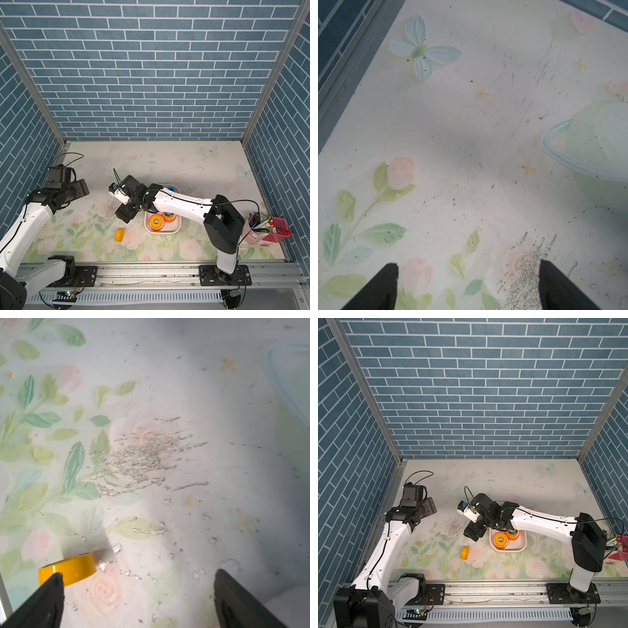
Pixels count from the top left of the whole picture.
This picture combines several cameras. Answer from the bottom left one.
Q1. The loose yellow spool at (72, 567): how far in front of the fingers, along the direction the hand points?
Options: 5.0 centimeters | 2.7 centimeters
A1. 5.0 centimeters

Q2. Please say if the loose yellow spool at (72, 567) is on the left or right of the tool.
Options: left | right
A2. left

